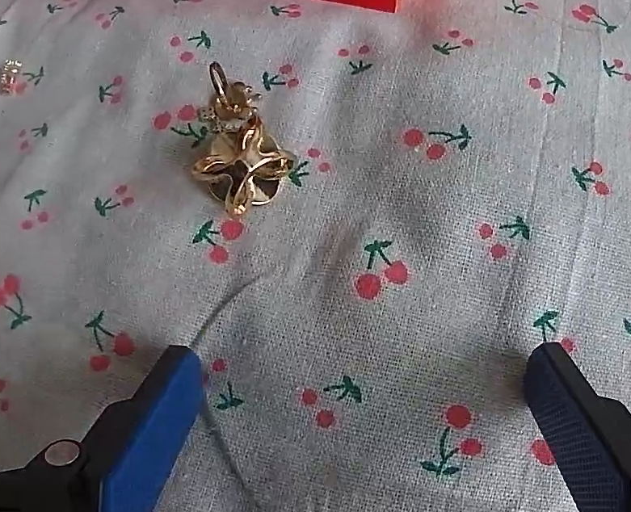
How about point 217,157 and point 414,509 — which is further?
point 217,157

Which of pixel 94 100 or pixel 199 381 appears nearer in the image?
pixel 199 381

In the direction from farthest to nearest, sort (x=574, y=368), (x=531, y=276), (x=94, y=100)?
(x=94, y=100) → (x=531, y=276) → (x=574, y=368)

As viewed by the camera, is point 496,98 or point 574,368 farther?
point 496,98

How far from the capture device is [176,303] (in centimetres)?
12.2

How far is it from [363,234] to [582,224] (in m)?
0.060

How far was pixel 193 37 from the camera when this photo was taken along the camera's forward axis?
0.153 metres

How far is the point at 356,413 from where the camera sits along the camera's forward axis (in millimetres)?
108

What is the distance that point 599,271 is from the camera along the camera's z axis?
118 millimetres

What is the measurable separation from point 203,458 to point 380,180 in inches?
3.29

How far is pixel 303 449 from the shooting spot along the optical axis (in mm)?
106

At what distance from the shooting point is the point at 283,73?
14.6 cm

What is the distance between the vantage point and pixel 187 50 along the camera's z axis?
0.498 ft

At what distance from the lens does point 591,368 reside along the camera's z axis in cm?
10.9

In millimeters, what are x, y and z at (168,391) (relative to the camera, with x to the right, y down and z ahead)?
(-30, 27, 94)

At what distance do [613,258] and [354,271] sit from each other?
0.071m

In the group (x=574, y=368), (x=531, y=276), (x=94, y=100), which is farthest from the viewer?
(x=94, y=100)

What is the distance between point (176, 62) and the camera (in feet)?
0.494

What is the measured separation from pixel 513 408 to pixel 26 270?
0.445 ft

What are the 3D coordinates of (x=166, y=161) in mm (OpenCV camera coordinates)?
(-44, -27, 140)

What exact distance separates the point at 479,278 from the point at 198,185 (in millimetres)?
80

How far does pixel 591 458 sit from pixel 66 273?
0.133m

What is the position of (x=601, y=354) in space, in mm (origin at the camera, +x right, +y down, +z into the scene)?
(72, 26, 111)
